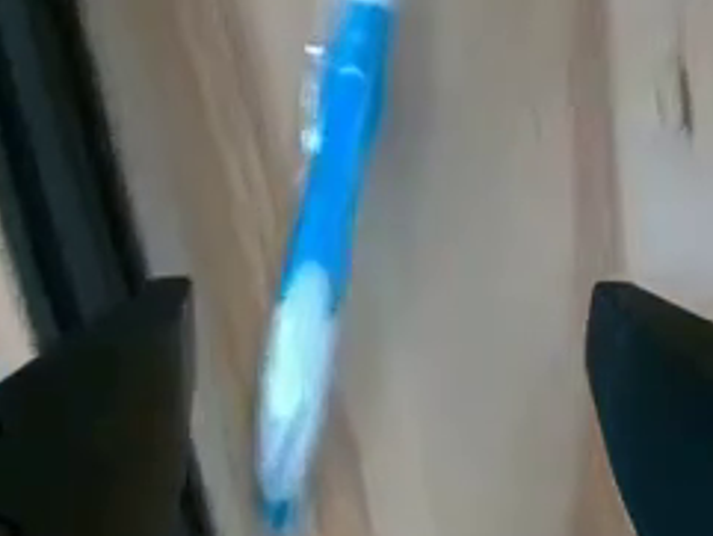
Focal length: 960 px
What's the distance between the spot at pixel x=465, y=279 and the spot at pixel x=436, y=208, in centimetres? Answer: approximately 1.6 centimetres
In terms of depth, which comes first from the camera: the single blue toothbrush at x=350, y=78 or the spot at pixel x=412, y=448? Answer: the single blue toothbrush at x=350, y=78
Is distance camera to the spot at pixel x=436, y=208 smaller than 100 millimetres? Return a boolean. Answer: false
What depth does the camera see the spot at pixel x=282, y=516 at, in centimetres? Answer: approximately 21.6 centimetres
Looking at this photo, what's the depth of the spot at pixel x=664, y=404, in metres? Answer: approximately 0.092 metres
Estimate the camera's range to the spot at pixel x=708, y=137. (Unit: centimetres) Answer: approximately 17.1 centimetres
